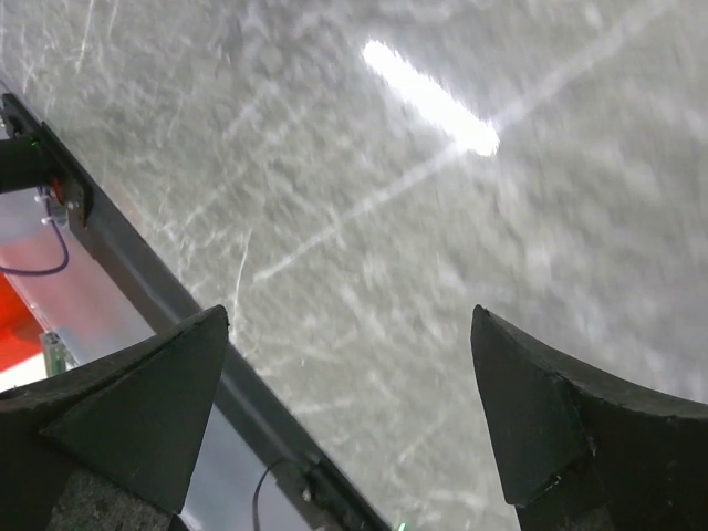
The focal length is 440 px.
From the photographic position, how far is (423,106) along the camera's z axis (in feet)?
0.750

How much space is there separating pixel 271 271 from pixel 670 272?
27.2cm

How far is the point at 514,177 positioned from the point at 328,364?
219 mm

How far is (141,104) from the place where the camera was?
39.0 centimetres

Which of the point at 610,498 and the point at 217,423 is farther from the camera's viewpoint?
the point at 217,423

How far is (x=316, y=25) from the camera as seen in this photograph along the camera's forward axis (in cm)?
25.0

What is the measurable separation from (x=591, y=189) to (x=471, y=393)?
0.147m

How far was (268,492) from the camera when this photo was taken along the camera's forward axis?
20.35 inches

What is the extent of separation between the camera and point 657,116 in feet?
0.561

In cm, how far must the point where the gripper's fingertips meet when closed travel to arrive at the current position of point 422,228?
12.1

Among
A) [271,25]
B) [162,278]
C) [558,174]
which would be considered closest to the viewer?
[558,174]

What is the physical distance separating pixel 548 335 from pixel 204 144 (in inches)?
11.54

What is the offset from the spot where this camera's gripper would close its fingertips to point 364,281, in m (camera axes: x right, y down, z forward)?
(0.006, -0.006, 0.151)

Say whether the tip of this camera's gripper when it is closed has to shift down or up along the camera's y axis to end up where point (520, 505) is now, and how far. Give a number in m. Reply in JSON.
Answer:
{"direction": "down", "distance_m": 0.039}

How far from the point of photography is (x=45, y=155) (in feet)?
1.746

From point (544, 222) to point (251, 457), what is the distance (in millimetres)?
444

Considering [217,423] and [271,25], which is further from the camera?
[217,423]

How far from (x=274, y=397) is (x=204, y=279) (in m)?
0.137

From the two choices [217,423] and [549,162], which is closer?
[549,162]

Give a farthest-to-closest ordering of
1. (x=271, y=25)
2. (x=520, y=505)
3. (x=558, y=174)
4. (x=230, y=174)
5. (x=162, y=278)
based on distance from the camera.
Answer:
(x=162, y=278)
(x=230, y=174)
(x=271, y=25)
(x=558, y=174)
(x=520, y=505)

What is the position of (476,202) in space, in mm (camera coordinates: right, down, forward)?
(60, -32, 230)

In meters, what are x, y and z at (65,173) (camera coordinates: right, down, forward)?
(-0.363, -0.110, 0.525)

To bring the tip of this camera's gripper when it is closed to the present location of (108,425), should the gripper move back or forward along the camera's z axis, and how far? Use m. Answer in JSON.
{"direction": "back", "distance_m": 0.068}

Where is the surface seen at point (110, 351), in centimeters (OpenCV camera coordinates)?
(-40.6, 14.1, 69.3)

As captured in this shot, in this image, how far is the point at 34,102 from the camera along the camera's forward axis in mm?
533

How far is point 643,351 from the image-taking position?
0.206 meters

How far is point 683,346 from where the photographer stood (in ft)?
0.640
